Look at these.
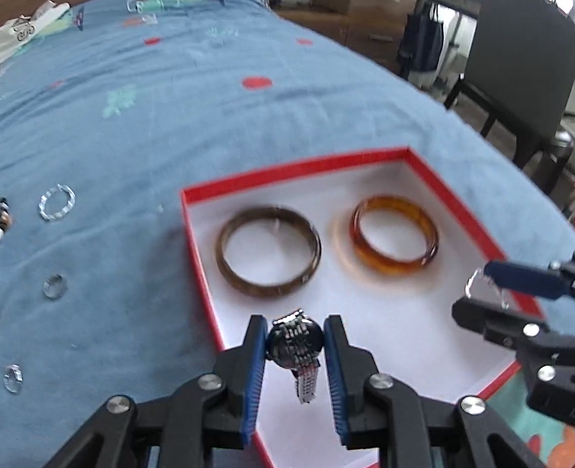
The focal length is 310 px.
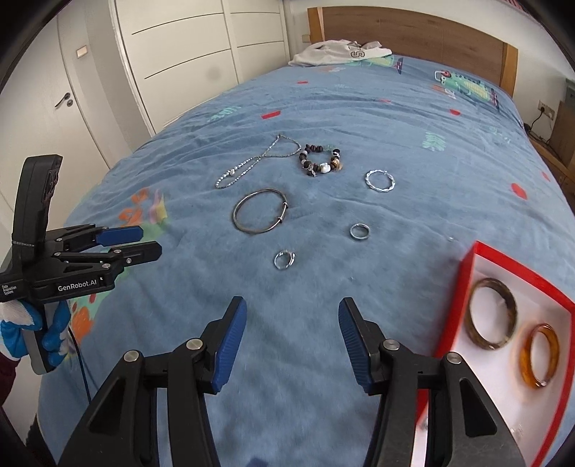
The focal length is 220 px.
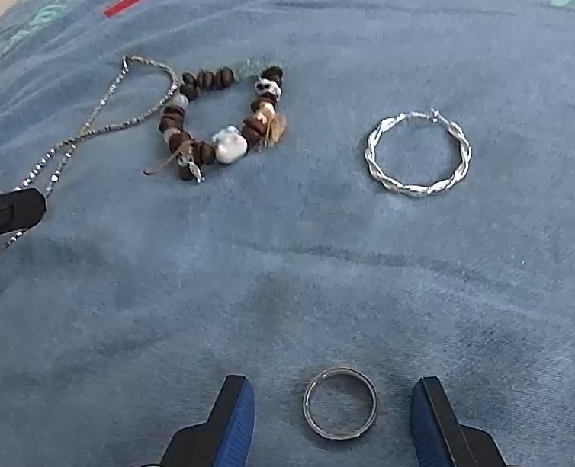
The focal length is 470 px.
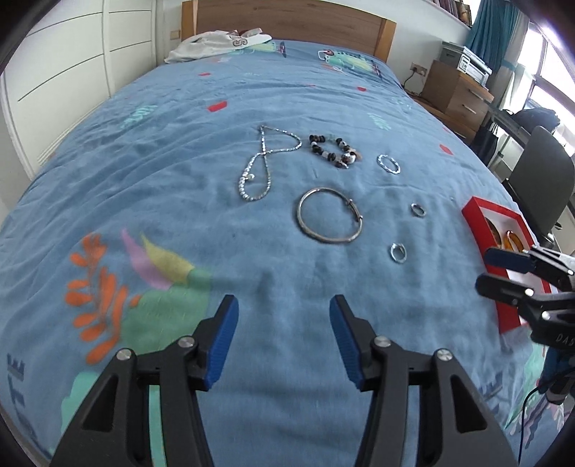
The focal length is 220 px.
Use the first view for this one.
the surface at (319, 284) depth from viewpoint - 208 millimetres
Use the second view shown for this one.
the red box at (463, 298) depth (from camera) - 136 millimetres
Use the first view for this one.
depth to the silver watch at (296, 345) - 110 millimetres
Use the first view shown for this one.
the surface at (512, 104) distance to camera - 715 millimetres
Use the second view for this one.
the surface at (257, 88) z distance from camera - 673 millimetres
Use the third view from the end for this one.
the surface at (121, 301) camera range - 212 millimetres
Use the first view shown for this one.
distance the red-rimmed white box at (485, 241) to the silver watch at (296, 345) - 179 millimetres
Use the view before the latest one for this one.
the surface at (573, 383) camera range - 103 millimetres
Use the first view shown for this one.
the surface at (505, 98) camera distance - 732 millimetres
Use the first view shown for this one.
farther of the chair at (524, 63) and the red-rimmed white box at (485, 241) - the chair
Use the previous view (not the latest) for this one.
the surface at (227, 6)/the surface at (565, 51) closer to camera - the surface at (565, 51)
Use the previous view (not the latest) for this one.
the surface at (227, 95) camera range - 220 millimetres
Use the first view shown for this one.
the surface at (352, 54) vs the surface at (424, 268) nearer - the surface at (424, 268)
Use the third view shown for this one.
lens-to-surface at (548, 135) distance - 159 millimetres
